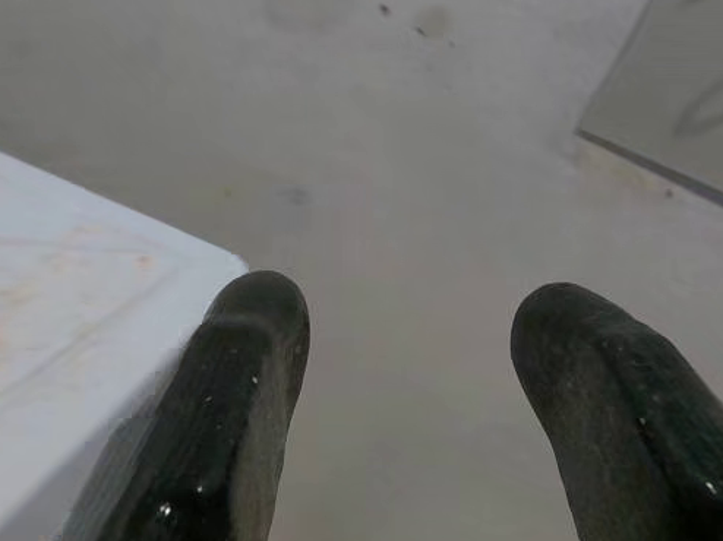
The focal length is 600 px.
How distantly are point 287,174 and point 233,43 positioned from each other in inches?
5.21

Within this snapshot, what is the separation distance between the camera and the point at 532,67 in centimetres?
49.0

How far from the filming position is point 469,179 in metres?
0.545

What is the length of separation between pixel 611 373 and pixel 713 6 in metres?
0.477

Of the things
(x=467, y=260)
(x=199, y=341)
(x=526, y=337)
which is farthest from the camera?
(x=467, y=260)

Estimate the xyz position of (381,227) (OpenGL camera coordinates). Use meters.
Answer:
(0.020, 0.043, -0.590)

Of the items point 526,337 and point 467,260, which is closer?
point 526,337

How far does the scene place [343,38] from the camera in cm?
52.2

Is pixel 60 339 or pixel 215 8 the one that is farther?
pixel 215 8

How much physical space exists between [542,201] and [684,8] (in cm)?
18.5

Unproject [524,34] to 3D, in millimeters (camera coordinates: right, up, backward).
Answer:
(135, 194, -481)

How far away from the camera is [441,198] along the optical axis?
22.06 inches

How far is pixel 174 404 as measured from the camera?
0.064 metres

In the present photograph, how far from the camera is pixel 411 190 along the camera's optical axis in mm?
565

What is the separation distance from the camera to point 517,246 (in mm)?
560

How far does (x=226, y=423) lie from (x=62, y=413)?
0.203 m

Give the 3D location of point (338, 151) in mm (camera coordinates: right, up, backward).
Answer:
(-21, 114, -568)

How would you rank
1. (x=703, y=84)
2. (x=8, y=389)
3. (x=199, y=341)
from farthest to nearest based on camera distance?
1. (x=703, y=84)
2. (x=8, y=389)
3. (x=199, y=341)

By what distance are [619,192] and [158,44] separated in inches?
17.71

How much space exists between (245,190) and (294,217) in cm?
5.8

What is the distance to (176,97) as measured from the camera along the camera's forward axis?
23.14 inches

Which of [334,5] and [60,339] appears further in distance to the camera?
[334,5]

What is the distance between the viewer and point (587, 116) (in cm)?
49.3
